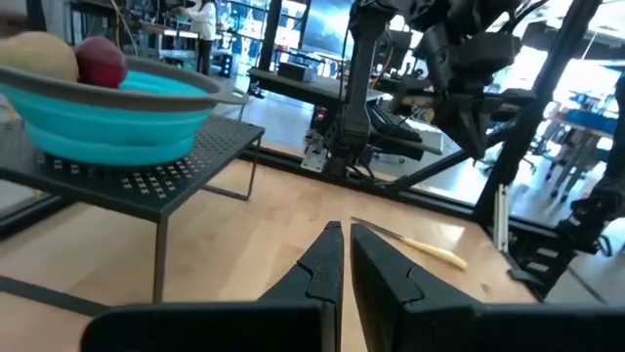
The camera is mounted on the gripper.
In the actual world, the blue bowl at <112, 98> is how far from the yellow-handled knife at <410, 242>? 49.9 centimeters
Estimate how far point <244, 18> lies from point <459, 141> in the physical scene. 471.7 centimeters
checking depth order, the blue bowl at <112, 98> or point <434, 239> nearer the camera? The blue bowl at <112, 98>
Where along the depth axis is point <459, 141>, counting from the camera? 40.1 centimeters
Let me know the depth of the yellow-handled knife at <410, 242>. 56.9 centimeters
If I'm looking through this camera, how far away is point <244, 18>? 440.3 centimeters
